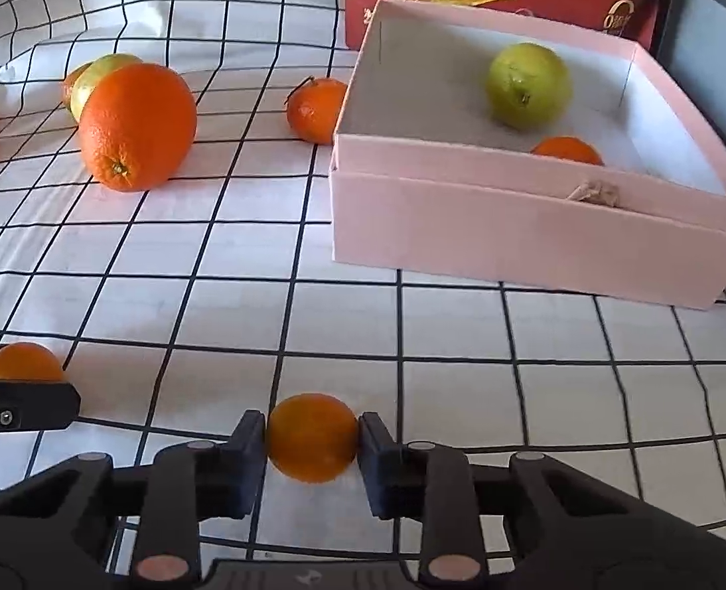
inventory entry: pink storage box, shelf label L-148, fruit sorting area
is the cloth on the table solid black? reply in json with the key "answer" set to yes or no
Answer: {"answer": "no"}
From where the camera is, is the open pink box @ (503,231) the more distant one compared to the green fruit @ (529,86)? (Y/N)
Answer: N
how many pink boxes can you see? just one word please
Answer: one
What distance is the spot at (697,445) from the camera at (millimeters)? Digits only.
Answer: 168
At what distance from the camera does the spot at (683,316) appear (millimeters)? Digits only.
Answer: 213
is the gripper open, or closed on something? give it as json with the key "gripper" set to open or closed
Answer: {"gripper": "closed"}
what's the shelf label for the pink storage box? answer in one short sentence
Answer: the shelf label is L-148.
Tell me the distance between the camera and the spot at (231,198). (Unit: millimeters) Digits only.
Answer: 258
